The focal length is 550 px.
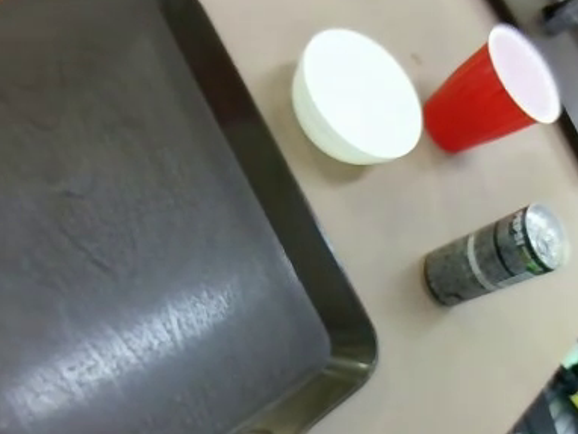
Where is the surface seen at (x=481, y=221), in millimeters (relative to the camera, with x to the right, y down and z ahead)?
(189, 3, 516)

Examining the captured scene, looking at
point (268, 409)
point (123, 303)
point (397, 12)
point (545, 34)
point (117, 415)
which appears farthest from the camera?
point (545, 34)

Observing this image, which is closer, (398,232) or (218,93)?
(218,93)

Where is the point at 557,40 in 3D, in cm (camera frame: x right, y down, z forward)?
(44.6, -30.8, 82.0)

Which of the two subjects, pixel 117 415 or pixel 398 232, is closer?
pixel 117 415

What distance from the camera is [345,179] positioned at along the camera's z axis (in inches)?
17.17

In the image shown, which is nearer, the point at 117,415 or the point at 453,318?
the point at 117,415

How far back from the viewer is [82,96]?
333mm

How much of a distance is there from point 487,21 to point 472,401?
0.517 meters

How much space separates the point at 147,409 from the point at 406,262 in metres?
0.242

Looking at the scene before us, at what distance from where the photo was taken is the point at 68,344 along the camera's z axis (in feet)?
0.909

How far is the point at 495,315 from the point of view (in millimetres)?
478

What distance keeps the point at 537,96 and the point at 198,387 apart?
37.6 centimetres

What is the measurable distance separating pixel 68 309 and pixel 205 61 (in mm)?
200

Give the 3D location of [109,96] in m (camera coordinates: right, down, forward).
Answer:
(-0.119, -0.080, 0.344)

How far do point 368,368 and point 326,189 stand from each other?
14.3 cm

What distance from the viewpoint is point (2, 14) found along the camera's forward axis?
320 millimetres

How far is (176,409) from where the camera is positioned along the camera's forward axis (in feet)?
0.974

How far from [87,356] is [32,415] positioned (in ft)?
0.148

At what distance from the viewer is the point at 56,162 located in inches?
12.18

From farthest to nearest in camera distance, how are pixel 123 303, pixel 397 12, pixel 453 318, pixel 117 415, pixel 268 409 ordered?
1. pixel 397 12
2. pixel 453 318
3. pixel 268 409
4. pixel 123 303
5. pixel 117 415

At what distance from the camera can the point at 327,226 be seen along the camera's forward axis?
1.340 ft

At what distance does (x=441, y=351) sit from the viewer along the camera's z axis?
1.396ft
